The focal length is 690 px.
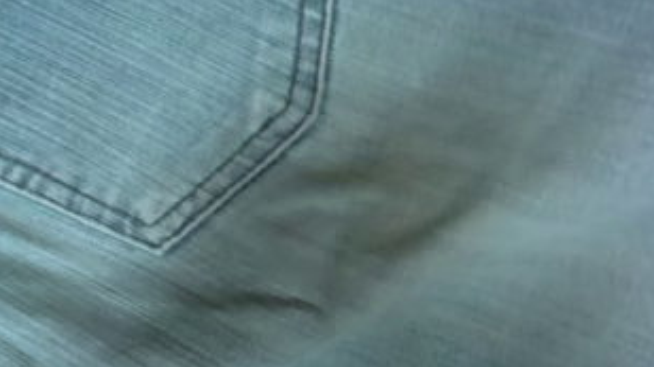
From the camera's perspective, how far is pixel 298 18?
206mm

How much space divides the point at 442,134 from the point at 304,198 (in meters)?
0.04

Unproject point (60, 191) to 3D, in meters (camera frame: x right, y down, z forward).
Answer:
(-0.088, 0.003, 0.218)

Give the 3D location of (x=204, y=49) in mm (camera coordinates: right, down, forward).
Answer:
(-38, -41, 209)

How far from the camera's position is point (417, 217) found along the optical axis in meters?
0.21

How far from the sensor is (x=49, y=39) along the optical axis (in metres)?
0.21

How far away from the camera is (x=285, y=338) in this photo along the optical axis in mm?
223

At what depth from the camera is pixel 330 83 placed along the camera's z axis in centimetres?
20.9

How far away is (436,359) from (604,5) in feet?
0.36

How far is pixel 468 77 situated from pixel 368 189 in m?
0.04

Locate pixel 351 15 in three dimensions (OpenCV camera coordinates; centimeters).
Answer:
(0.6, -4.8, 20.5)

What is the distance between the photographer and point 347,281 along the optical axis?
0.22 m

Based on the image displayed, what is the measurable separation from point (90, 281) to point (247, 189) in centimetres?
6.3

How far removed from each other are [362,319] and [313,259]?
2.4cm

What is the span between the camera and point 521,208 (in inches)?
8.37

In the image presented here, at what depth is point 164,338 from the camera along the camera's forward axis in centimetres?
22.5

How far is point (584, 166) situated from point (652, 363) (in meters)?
0.06

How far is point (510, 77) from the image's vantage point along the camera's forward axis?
0.21 m
